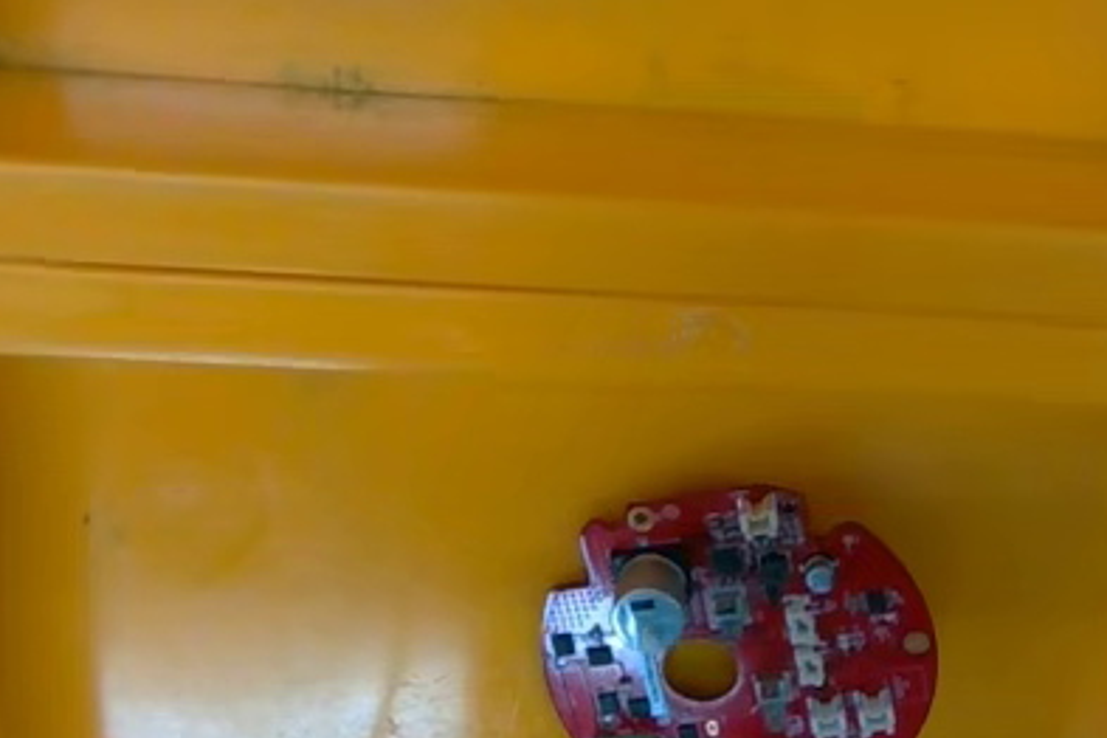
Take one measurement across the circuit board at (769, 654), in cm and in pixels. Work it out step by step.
Actual span ≈ 9.2 cm
Edges: (542, 641), (935, 665)
Apparent span = √((935 - 542)² + (665 - 641)²) = 394 px
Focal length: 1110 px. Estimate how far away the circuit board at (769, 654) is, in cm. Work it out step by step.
Depth = focal length · actual span / apparent span = 1110 · 9.2 / 394 = 25.9 cm
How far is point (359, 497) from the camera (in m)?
0.252
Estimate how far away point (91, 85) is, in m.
0.221
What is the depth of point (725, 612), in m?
0.252
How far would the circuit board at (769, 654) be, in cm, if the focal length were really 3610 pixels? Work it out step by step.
Depth = focal length · actual span / apparent span = 3610 · 9.2 / 394 = 84.3 cm
